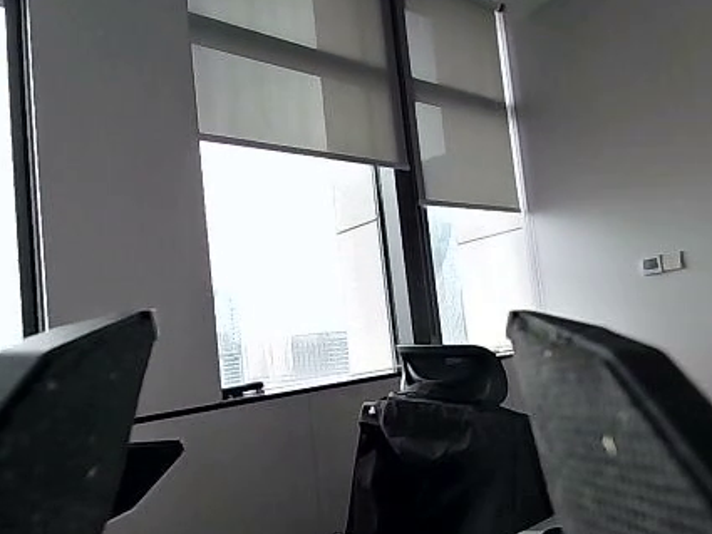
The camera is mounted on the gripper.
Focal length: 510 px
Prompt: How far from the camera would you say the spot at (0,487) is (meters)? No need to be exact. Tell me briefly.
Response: It's roughly 0.06 m from the lens.

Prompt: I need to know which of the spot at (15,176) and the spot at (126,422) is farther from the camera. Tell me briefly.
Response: The spot at (15,176) is further away.

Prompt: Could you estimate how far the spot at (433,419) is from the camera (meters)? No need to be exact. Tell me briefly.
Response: Estimated at 1.06 m.

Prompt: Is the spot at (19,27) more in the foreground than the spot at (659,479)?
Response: No.

